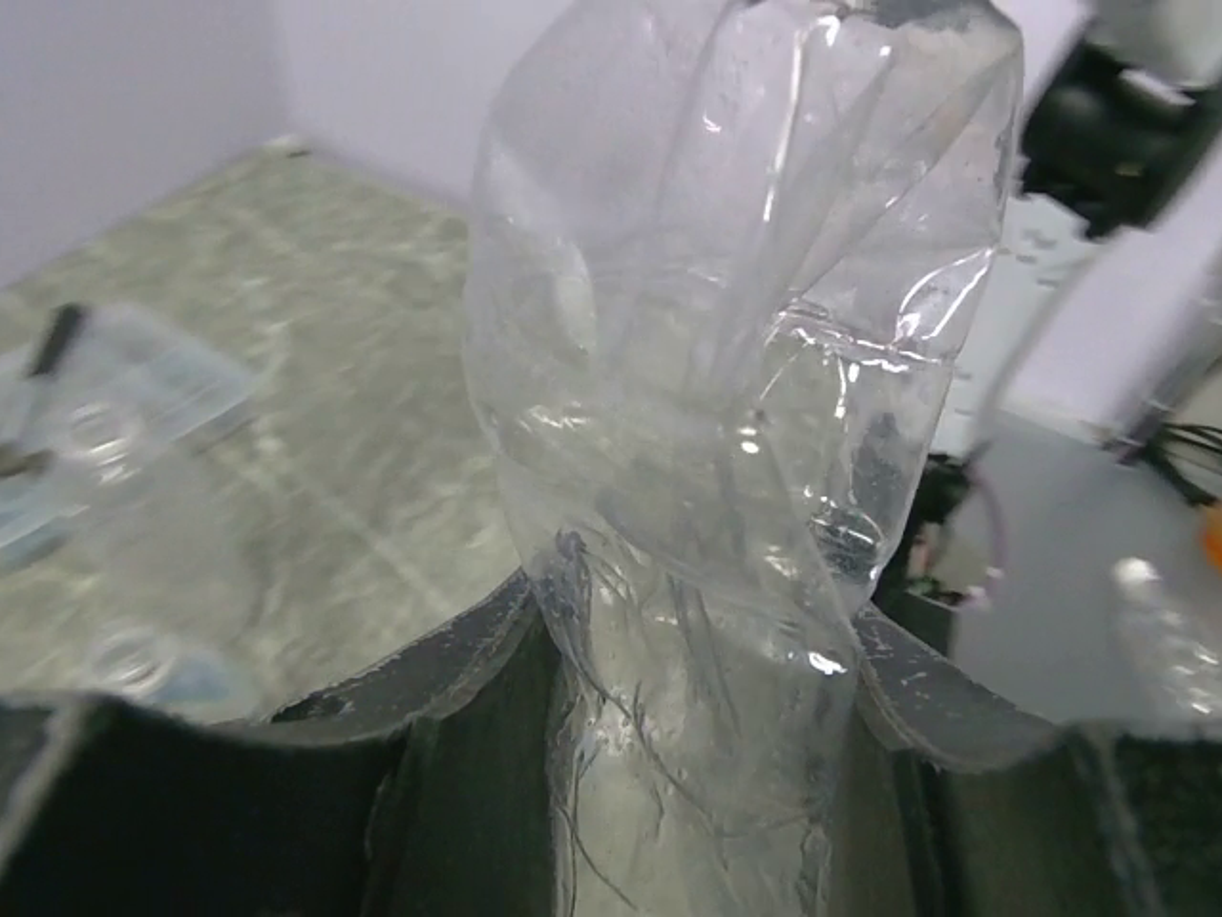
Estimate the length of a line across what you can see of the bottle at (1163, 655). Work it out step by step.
True size ~ 6.4 cm
Edges: (1136, 676), (1199, 629)
Size in pixels = sqrt((1199 - 1136)**2 + (676 - 629)**2) = 79 px
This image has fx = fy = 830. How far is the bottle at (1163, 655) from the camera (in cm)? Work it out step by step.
Depth = focal length * true size / size in pixels = 830 * 6.4 / 79 = 67.2 cm
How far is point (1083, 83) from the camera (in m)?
0.430
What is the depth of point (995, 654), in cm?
67.3
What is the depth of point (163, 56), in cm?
74.5
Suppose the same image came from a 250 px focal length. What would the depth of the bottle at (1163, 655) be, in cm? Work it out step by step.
Depth = focal length * true size / size in pixels = 250 * 6.4 / 79 = 20.3 cm
